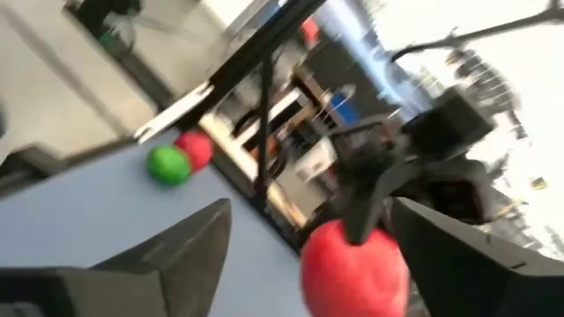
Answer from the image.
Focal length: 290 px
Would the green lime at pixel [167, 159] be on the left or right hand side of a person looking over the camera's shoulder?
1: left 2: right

1

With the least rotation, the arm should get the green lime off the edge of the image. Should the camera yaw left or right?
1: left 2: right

2

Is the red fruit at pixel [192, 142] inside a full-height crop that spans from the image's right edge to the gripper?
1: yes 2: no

2

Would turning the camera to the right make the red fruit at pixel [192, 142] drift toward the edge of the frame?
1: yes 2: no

1

